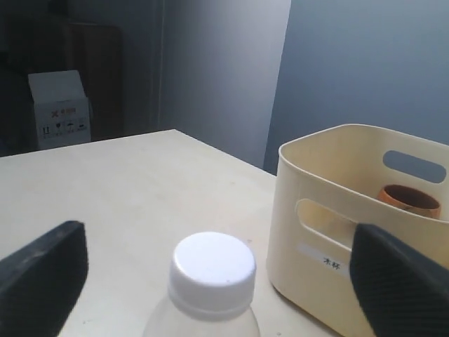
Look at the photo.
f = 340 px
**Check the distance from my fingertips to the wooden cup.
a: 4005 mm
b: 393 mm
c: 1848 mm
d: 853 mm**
b

